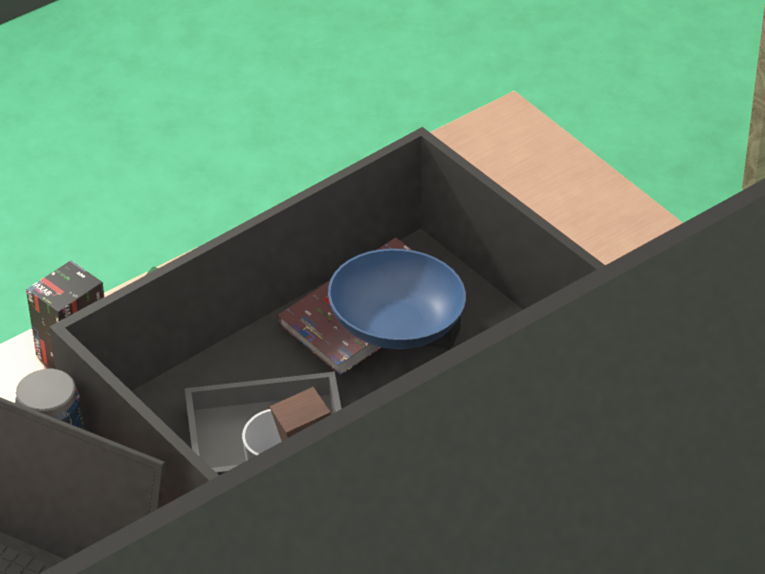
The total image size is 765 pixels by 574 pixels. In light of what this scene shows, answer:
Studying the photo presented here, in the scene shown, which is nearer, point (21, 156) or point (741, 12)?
point (21, 156)

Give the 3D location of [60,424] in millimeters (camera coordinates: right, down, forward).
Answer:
(-376, 160, 2809)

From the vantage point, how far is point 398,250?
10.298 ft

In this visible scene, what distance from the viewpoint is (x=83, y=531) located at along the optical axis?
2.852m

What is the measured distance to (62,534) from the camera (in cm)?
286.9

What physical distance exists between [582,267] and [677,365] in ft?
1.535

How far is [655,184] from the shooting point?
14.631 feet

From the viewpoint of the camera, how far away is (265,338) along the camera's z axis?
10.430ft

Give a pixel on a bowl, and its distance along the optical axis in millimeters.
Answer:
[396, 298], 3136 millimeters

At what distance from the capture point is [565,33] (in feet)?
15.728

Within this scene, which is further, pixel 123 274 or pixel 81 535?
pixel 123 274

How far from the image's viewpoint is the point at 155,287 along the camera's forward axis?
119.25 inches

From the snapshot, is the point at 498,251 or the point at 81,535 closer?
the point at 81,535

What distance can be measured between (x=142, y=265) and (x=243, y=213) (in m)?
0.222

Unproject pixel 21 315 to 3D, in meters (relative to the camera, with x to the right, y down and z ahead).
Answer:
(-0.633, 0.049, 4.219)

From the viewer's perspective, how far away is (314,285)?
324.4cm

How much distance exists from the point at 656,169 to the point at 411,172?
1327mm

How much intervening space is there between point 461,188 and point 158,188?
136.7 cm
